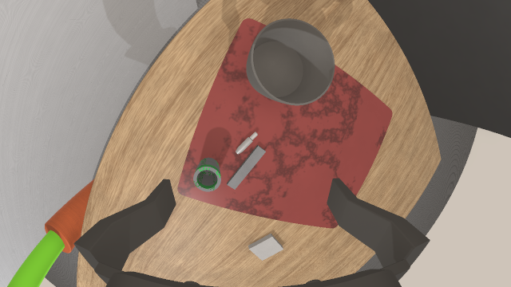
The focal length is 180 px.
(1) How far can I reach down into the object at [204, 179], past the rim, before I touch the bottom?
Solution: 34 millimeters
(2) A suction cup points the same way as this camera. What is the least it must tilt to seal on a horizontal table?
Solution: 18°
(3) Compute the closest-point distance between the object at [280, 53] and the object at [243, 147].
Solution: 47 millimeters
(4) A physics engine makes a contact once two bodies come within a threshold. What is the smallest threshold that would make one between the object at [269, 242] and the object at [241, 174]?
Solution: 114 millimeters
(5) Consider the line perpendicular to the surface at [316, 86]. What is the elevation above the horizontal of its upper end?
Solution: 3°
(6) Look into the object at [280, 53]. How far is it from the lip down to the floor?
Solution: 63 millimeters
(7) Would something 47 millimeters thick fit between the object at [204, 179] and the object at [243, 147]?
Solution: no
